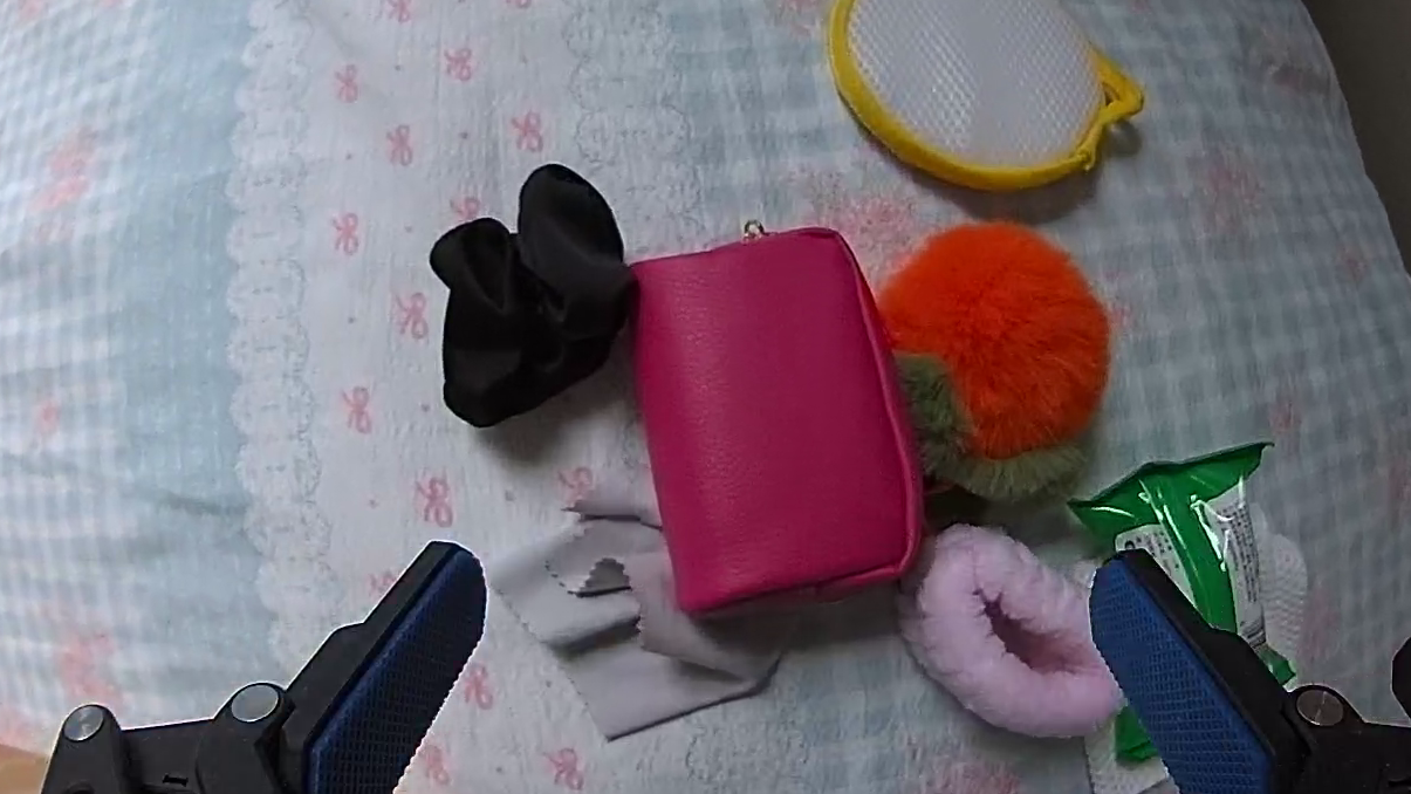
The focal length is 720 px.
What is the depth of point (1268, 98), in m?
0.283
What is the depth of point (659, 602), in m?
0.186
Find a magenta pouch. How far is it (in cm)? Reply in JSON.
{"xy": [778, 421], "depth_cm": 17.6}
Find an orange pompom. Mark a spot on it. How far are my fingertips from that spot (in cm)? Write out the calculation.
Where the fingertips would meet: at (790, 535), depth ≈ 13.1 cm
Orange pompom: at (995, 332), depth ≈ 18.5 cm
Forward = object depth - fingertip depth = 18.5 - 13.1 = 5.4 cm
Right of the fingertips ≈ 5.4 cm
Down from the fingertips ≈ -3.9 cm
Straight-line distance = √(forward² + right² + down²) = √(5.4² + 5.4² + (-3.9)²) = 8.6 cm
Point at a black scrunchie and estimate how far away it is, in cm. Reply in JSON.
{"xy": [527, 316], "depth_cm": 18.7}
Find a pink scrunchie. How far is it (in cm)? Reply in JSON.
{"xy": [1008, 643], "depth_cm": 18.5}
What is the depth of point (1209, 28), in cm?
28.5
